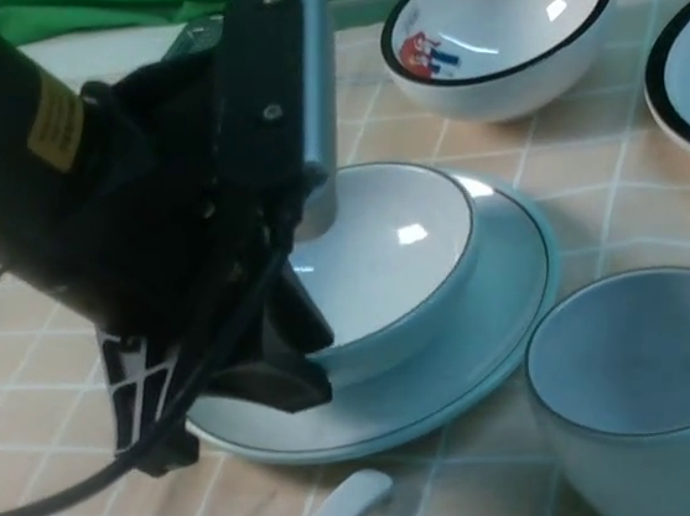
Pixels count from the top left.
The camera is 32.9 centimeters above the table.
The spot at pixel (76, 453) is 0.0 centimeters above the table.
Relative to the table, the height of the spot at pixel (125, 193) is 16.1 centimeters.
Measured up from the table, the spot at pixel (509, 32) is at 2.6 centimeters.
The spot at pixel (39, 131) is 19.0 centimeters above the table.
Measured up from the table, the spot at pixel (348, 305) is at 3.4 centimeters.
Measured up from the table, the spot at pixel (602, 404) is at 4.4 centimeters.
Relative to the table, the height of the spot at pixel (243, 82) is 17.4 centimeters.
